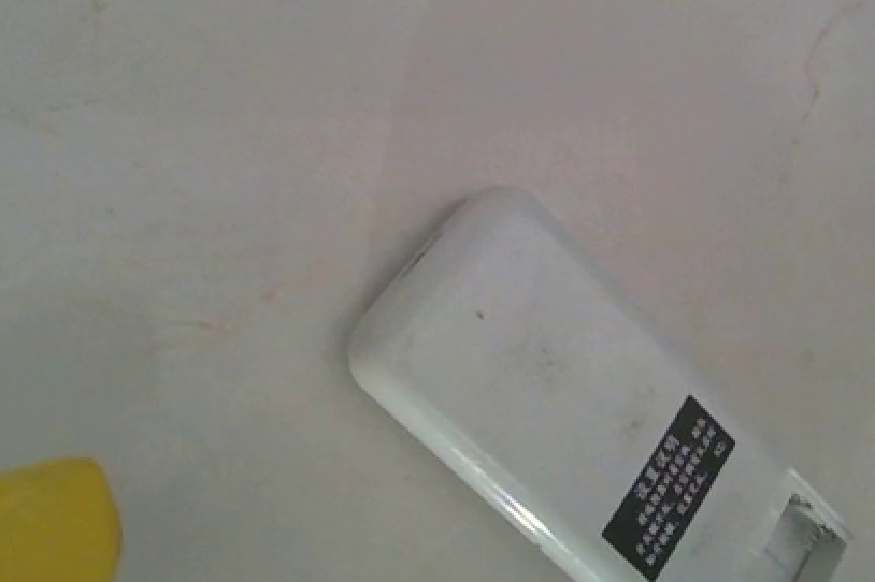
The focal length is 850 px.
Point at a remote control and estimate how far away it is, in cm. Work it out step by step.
Position in the image: (566, 409)
Endpoints: (537, 545), (696, 373)
Span in pixels = sqrt((696 - 537)^2 + (545 - 373)^2) = 234 px
True span: about 5.2 cm
Depth = focal length * true span / span in pixels = 850 * 5.2 / 234 = 18.9 cm
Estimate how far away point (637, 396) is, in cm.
18.3
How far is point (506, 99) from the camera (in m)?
0.201
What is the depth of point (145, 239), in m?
0.159
